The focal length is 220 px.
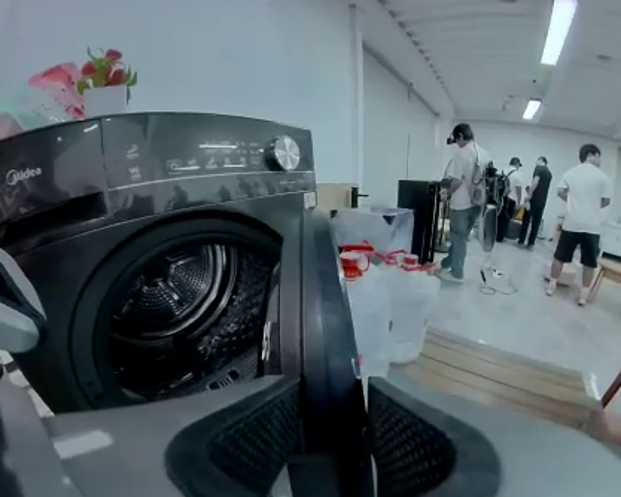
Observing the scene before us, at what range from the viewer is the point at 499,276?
2031 mm

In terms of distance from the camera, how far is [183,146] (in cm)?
28.5

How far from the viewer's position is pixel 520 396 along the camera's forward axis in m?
0.617

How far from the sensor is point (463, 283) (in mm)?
1941

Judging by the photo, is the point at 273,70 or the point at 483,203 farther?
the point at 483,203

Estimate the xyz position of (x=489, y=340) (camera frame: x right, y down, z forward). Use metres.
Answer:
(1.168, 0.592, 1.131)

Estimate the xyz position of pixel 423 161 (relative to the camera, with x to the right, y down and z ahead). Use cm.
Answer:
(204.8, -165.2, 372.9)

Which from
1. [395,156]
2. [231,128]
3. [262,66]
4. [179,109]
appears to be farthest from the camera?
[395,156]

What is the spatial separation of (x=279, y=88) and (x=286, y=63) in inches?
7.63

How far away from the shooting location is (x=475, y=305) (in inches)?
60.89

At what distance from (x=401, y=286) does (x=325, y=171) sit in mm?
1141

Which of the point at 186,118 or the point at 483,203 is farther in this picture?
the point at 483,203

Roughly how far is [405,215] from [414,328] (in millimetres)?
984

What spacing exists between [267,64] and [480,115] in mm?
4992

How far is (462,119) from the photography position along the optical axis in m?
4.001

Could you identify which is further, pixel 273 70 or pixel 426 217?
pixel 426 217

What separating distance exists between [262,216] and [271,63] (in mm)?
1270

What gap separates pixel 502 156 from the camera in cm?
352.2

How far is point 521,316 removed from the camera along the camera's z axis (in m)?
1.302

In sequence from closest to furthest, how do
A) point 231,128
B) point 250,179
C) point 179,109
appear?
point 231,128
point 250,179
point 179,109

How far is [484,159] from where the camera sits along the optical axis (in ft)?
5.451

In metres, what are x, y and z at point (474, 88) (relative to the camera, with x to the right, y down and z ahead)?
(2.749, -2.897, 2.902)

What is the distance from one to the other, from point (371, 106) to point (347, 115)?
0.747 m
